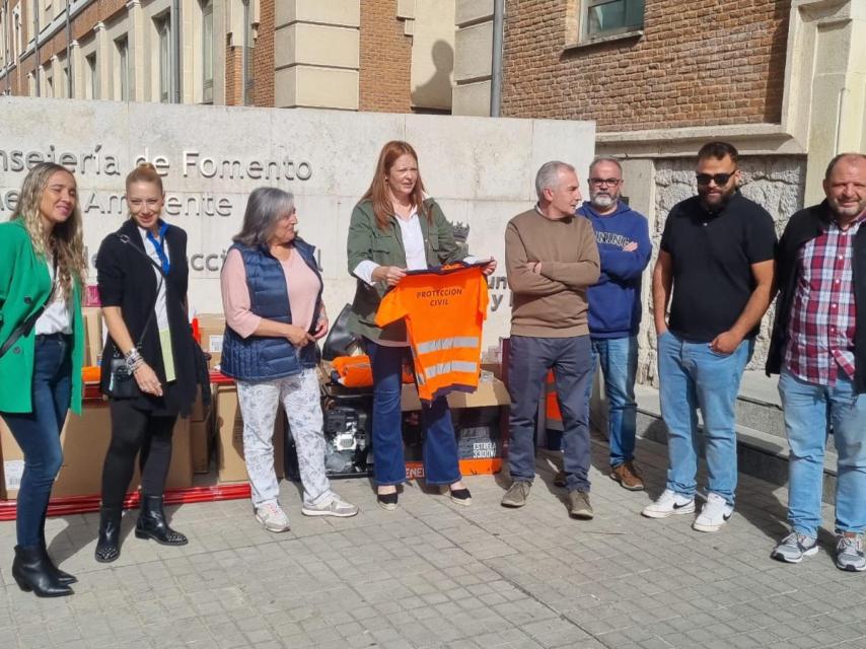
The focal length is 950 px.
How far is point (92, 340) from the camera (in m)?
6.232
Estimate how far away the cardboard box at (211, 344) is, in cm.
655.1
